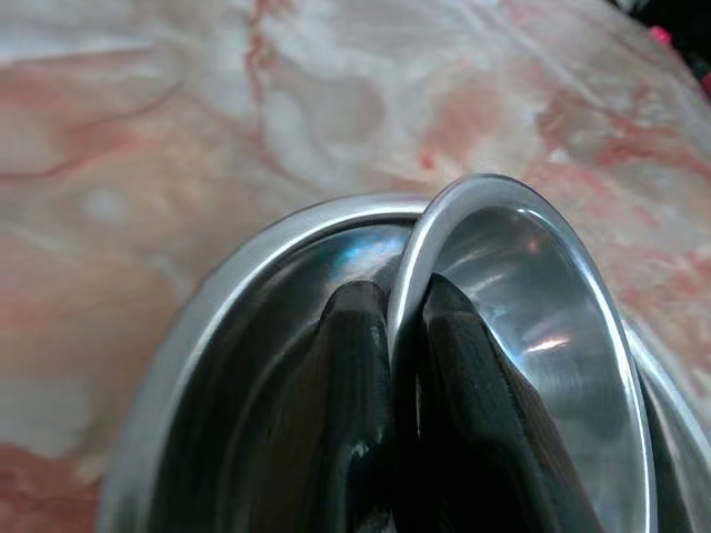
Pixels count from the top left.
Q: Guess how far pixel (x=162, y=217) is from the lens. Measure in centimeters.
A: 15.7 centimeters, roughly.
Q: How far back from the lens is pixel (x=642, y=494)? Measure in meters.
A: Roughly 0.135 meters from the viewpoint.
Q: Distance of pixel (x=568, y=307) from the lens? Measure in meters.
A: Roughly 0.155 meters from the viewpoint.
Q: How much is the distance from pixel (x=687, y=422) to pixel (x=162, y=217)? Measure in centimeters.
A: 20.6 centimeters
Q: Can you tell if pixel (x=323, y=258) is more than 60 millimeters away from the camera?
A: yes
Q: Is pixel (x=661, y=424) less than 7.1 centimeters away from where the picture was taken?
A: no
